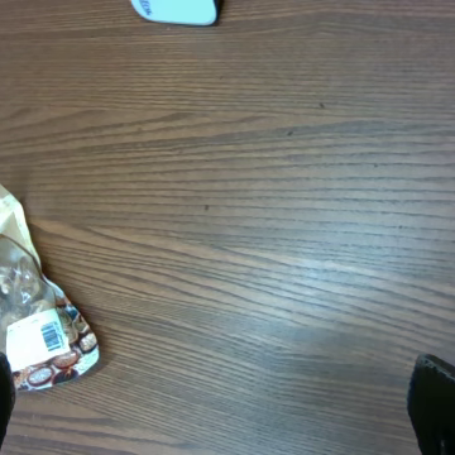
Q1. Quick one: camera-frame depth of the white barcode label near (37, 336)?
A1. 0.351 metres.

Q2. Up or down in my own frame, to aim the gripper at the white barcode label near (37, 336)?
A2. Down.

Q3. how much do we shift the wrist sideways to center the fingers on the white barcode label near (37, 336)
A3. 0.149 metres to the left.

